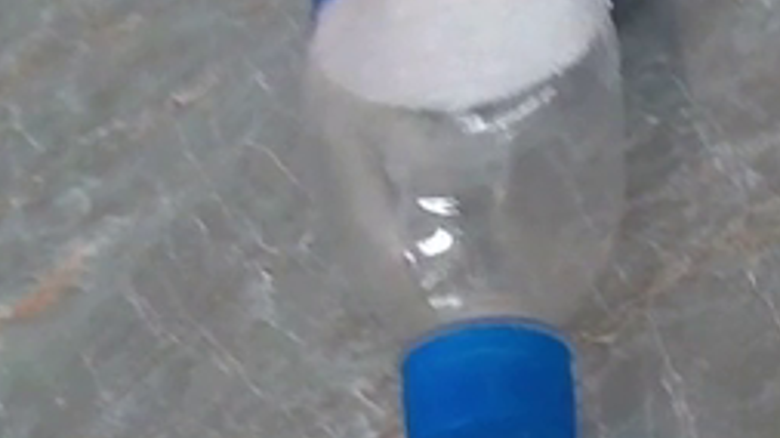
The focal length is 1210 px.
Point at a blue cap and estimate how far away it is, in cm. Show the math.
Position in the image: (485, 387)
Edges: (404, 406), (573, 396)
Apparent size = √((573 − 404)² + (406 − 396)²) = 169 px
True size ≈ 2.9 cm
Depth = focal length × true size ÷ apparent size = 1210 × 2.9 ÷ 169 = 20.8 cm
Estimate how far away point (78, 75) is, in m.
0.346
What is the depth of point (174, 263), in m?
0.300
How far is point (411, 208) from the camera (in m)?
0.214
